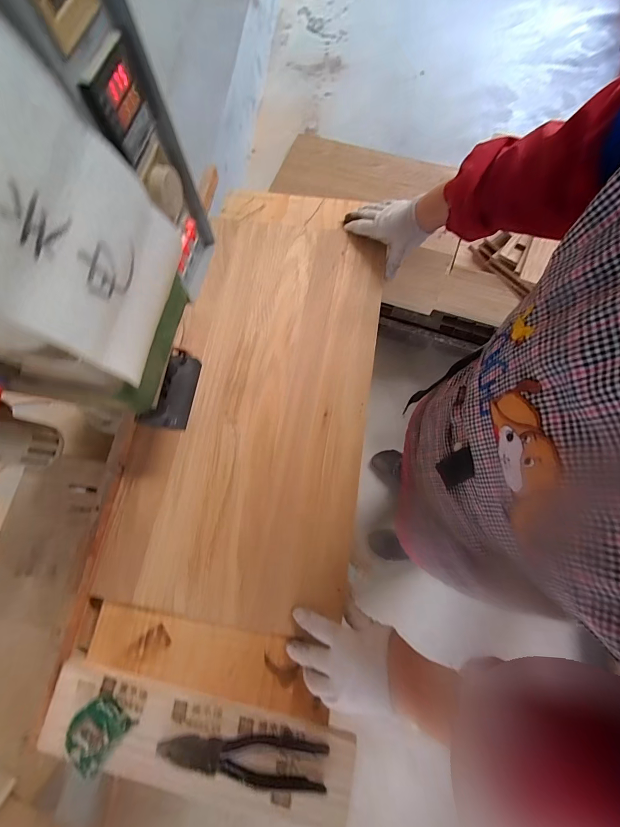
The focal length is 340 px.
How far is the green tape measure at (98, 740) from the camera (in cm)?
38.6
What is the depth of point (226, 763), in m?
0.381
